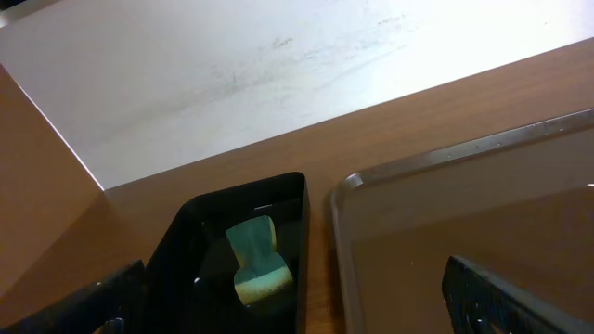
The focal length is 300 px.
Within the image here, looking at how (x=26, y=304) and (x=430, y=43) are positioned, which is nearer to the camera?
(x=26, y=304)

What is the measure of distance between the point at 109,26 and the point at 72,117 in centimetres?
22.1

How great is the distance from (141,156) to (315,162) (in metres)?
0.422

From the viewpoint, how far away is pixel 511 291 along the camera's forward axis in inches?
2.71

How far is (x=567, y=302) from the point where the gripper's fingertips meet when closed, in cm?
23.1

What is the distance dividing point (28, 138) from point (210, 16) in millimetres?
434

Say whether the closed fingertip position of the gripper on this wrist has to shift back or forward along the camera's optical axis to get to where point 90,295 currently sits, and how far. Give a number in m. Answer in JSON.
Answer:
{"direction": "back", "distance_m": 0.025}

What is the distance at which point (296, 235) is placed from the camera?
36.2 centimetres

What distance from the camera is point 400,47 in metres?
0.550

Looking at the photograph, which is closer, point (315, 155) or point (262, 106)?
point (315, 155)

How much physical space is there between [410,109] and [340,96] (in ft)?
0.456

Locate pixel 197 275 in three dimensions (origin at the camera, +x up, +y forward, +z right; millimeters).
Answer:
(-131, 366, -123)

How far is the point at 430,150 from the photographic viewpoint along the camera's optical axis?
0.396 meters

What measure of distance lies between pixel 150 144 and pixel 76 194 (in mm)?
194

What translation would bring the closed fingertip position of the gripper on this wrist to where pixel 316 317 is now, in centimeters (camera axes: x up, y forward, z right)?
(-9.9, 17.0, 1.7)

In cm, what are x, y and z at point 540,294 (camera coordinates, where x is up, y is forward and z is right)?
(-9.4, 22.0, 17.9)

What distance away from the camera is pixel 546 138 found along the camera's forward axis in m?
0.356

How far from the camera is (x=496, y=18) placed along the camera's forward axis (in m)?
0.523

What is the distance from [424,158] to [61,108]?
2.301 ft

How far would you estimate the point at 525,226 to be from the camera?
0.270 meters

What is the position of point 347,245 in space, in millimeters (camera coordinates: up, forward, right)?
(-82, 319, 52)

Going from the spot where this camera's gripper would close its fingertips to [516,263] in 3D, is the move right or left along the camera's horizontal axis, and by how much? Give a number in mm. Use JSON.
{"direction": "right", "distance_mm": 181}

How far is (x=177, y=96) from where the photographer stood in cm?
60.2

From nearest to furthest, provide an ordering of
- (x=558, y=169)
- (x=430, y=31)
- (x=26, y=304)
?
(x=558, y=169) < (x=26, y=304) < (x=430, y=31)

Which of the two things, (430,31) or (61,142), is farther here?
(61,142)

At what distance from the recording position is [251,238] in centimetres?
33.6

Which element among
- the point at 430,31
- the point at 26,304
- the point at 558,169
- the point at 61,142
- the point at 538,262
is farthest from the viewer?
the point at 61,142
